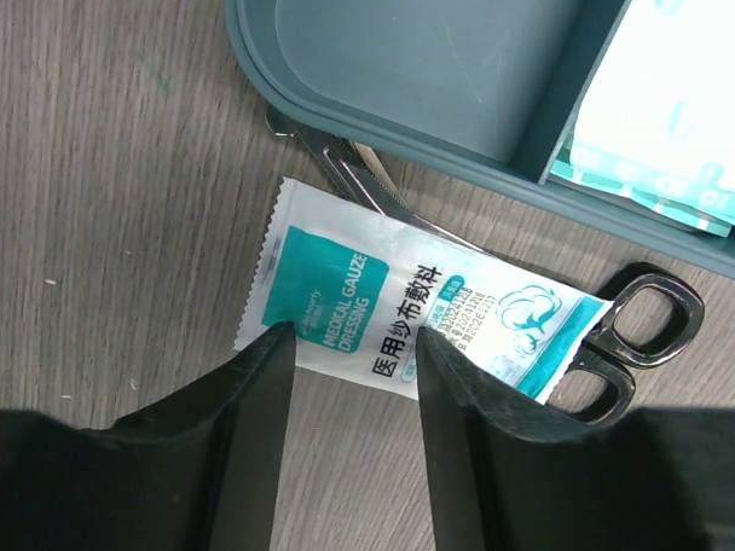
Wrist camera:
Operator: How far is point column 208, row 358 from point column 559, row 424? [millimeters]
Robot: about 116 millimeters
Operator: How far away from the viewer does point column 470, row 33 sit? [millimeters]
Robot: about 120 millimeters
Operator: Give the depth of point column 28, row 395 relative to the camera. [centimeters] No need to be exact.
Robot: about 16 centimeters
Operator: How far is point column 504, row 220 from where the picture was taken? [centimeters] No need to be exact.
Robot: about 14 centimeters
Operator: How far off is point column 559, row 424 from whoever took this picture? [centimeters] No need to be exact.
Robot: about 7 centimeters
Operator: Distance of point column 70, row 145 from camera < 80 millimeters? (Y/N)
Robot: N
